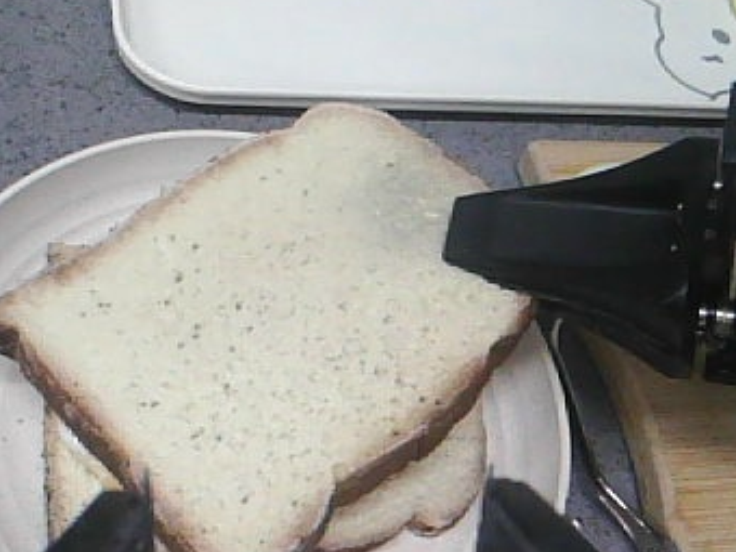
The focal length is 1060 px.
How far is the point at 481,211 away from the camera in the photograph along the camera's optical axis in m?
0.308

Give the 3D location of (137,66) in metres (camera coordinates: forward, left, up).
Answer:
(0.399, 0.086, 0.079)

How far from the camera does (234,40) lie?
436 millimetres

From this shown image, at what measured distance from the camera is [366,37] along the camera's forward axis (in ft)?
1.508

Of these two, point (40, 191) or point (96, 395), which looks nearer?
point (96, 395)

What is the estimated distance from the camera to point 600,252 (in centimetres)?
28.6

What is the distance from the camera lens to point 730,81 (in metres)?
0.512

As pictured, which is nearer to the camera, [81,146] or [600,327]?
[600,327]

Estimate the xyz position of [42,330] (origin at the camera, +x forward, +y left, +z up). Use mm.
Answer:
(293, 91, -15)

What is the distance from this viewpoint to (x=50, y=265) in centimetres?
33.3

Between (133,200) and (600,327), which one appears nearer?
(600,327)

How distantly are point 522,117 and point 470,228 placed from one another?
0.157 m

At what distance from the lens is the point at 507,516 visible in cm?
10.5

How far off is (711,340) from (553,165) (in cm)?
15.4

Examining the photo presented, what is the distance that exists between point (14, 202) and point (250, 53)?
0.458ft

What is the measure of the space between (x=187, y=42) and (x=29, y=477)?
0.201 meters

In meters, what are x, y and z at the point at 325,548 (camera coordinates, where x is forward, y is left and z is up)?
(0.295, 0.012, -0.076)

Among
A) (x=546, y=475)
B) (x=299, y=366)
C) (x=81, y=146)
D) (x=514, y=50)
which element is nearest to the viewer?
(x=299, y=366)

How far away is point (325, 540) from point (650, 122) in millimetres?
265

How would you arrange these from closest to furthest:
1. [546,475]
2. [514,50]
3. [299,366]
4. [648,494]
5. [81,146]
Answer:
1. [299,366]
2. [546,475]
3. [648,494]
4. [81,146]
5. [514,50]

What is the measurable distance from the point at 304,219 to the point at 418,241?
3.6 centimetres

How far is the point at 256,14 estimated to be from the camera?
44.9 centimetres

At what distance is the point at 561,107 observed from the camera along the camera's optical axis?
452mm
